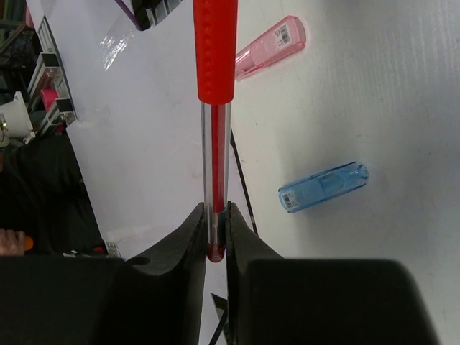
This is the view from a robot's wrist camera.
distance gripper fingertips→the red pen? around 10 cm
